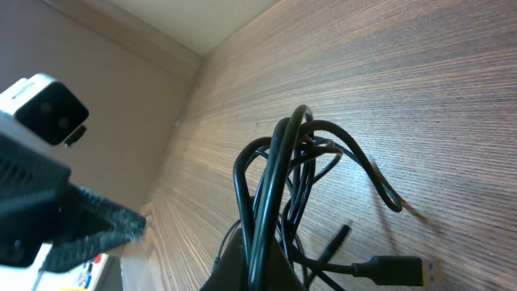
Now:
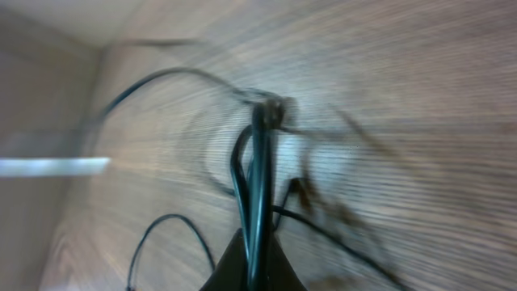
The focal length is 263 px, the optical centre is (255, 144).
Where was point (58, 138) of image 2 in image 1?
[157, 129]
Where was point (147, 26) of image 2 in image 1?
[252, 42]
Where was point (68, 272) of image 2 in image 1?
[150, 248]
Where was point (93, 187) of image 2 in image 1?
[182, 179]
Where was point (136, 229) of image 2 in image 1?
[222, 228]
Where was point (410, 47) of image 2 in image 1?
out of view
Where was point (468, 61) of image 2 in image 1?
out of view
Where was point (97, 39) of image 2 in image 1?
[202, 47]
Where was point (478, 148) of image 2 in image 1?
out of view
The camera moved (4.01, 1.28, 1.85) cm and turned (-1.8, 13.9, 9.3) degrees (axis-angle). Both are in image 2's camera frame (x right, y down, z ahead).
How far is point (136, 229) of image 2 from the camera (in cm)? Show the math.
Match in image 1: (222, 228)
Lens distortion: small
With the camera's turn undone = (222, 228) rotated by (1.8, -13.9, -9.3) degrees = (169, 233)
Shift in x = 169 − 136 = 33 px
Pixels from centre = 169 − 255 = -86 px
Depth = (focal length × move right − pixels from centre × move ahead) ÷ shift = (263 × 4.01 − (-86) × 1.85) ÷ 33 = (1054.63 − (-159.1)) ÷ 33 = 1213.73 ÷ 33 = 36.8 cm
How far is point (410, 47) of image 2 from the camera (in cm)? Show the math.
Match in image 1: out of view, so can't triangulate
Estimated depth ≈ 15.0 cm
